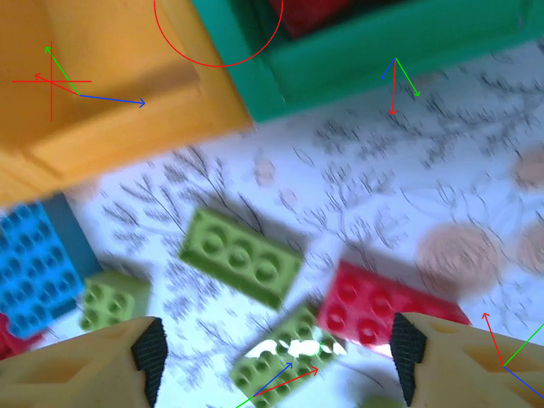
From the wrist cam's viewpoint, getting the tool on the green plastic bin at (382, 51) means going up.
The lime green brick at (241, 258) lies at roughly 177 mm from the camera.
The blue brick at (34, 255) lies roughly 176 mm from the fingertips.
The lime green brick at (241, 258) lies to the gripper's left.
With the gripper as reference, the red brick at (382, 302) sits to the right.
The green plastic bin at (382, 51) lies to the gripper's right.
